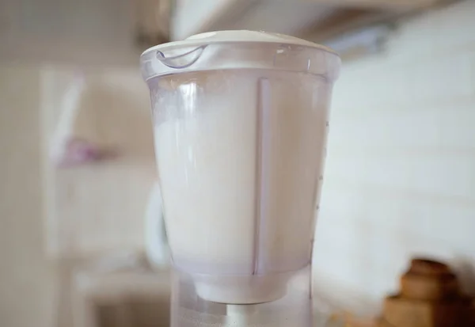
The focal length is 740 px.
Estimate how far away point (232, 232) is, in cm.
53.7
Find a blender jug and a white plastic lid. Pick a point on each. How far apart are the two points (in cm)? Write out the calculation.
Blender jug: at (241, 171), depth ≈ 53.1 cm
White plastic lid: at (240, 55), depth ≈ 52.4 cm
Difference in the image plane ≈ 8.2 cm
Depth difference = 53.1 - 52.4 = 0.7 cm
Straight-line distance = sqrt(difference in the image plane^2 + depth difference^2) = sqrt(8.2^2 + 0.7^2) = 8.2 cm
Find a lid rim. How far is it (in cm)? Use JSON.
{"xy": [238, 39], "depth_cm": 52.2}
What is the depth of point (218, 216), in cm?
53.6
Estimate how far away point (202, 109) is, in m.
0.534
